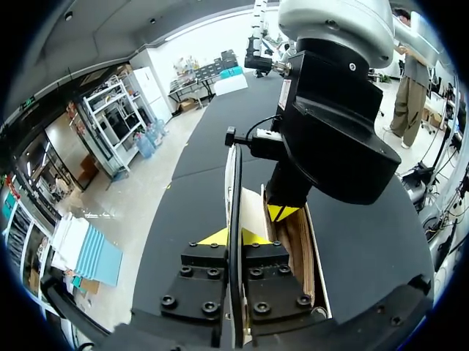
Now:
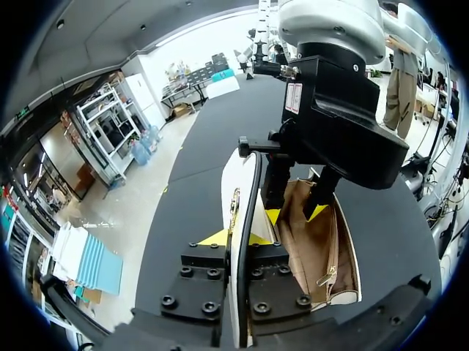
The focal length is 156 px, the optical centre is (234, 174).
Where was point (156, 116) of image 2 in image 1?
[163, 110]
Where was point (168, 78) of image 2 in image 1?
[177, 73]
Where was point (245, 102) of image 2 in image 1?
[252, 101]
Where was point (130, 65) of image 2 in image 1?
[139, 58]
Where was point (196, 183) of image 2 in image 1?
[200, 181]
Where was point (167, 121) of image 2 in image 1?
[173, 115]
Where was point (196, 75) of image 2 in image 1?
[204, 71]
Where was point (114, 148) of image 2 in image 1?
[119, 140]
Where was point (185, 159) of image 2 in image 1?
[190, 156]
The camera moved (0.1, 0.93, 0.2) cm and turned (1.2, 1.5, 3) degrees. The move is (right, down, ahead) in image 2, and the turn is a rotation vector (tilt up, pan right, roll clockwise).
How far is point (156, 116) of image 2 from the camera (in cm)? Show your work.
Same point in image 1: (163, 110)
Lens distortion: too large to triangulate
Estimated depth ≈ 424.9 cm
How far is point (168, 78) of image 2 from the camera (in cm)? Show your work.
Same point in image 1: (177, 73)
Lens distortion: too large to triangulate
Estimated depth ≈ 432.0 cm
